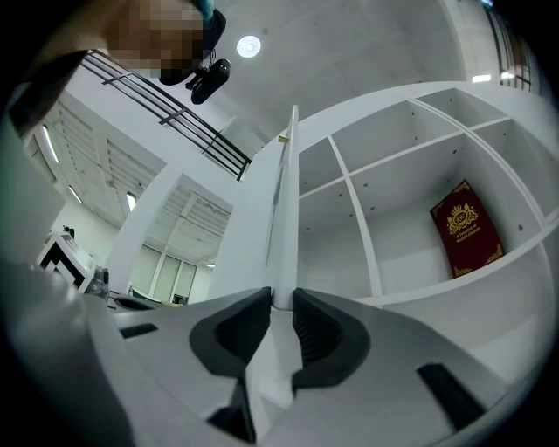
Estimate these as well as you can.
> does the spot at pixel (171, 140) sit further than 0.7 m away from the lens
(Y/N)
Y
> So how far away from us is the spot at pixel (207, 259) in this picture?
4.79 m
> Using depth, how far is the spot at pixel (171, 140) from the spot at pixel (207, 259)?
4.67 m
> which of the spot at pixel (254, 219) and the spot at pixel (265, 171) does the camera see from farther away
the spot at pixel (265, 171)
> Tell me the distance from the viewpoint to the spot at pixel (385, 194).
0.37 m
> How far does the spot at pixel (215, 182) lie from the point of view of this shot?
1.62 m
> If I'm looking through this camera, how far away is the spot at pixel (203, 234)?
3.03 m
